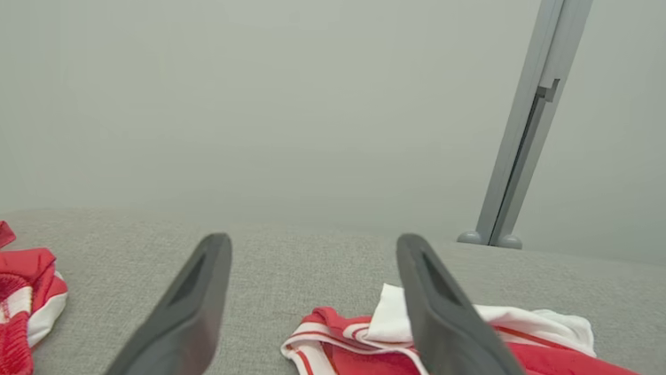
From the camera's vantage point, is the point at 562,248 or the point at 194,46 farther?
the point at 562,248

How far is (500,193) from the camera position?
0.717 meters

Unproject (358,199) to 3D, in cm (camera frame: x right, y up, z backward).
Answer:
(4.5, -2.1, -72.8)

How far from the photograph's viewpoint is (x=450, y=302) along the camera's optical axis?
0.082 metres

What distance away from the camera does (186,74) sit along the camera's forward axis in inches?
26.11

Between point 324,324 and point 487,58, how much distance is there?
1.647 feet

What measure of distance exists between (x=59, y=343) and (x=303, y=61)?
0.498m

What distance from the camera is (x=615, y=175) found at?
0.694m

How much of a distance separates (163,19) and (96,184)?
307 millimetres

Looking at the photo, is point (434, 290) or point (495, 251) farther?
point (495, 251)

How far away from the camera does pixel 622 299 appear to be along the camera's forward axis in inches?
14.21

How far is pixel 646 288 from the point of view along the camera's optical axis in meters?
0.387

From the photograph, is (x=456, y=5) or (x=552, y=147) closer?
(x=456, y=5)

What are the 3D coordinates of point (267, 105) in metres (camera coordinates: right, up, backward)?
(-0.099, 0.123, -0.675)

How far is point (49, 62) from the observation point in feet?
2.180

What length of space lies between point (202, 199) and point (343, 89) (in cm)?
30.2

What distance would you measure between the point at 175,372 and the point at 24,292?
0.839 ft

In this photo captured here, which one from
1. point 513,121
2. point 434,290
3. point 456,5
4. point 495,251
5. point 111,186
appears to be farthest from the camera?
point 111,186

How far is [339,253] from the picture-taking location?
1.302 feet

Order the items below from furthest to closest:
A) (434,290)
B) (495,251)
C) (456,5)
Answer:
1. (456,5)
2. (495,251)
3. (434,290)

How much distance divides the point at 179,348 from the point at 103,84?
709 mm

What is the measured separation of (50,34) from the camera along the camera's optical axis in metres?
0.648

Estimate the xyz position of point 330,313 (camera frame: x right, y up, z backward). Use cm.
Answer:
(-0.1, -8.6, -29.0)
